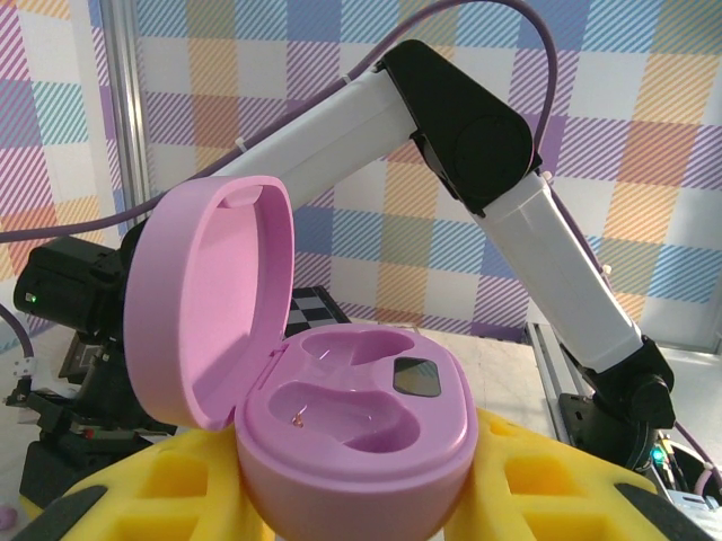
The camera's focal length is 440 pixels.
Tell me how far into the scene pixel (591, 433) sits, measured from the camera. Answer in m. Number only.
0.451
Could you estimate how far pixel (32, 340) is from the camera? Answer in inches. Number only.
24.5
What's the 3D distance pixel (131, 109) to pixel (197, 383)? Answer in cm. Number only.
84.8
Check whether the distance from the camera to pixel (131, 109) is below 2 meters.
yes
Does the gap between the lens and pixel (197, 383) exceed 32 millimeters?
yes
